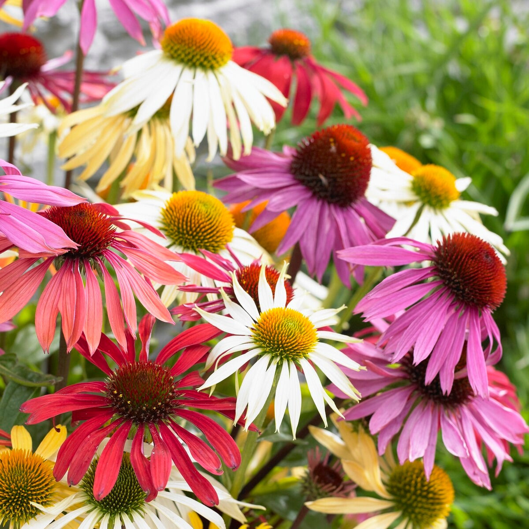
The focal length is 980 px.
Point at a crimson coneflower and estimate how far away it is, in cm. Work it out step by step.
Location: (143, 415)
Opposite edges: (20, 408), (233, 416)
Size in pixels = √((233 - 20)² + (416 - 408)²) = 213 px
Actual size ≈ 8.3 cm
Distance = focal length × actual size / size in pixels = 980 × 8.3 / 213 = 38.2 cm
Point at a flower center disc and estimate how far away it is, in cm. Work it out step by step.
Location: (333, 164)
Opposite edges: (304, 138), (364, 190)
Size in pixels = √((364 - 304)² + (190 - 138)²) = 79 px
Actual size ≈ 4.1 cm
Distance = focal length × actual size / size in pixels = 980 × 4.1 / 79 = 50.9 cm
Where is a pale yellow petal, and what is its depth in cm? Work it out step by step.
Location: (348, 505)
Opposite edges: (306, 505), (393, 504)
Size in pixels = √((393 - 306)² + (505 - 504)²) = 87 px
Actual size ≈ 3.9 cm
Distance = focal length × actual size / size in pixels = 980 × 3.9 / 87 = 43.9 cm
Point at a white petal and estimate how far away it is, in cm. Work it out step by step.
Location: (229, 368)
Opposite edges: (198, 389), (261, 349)
Size in pixels = √((261 - 198)² + (389 - 349)²) = 75 px
Actual size ≈ 2.9 cm
Distance = focal length × actual size / size in pixels = 980 × 2.9 / 75 = 37.9 cm
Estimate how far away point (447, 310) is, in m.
0.437
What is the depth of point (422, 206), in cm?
52.4
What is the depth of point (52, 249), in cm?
36.7
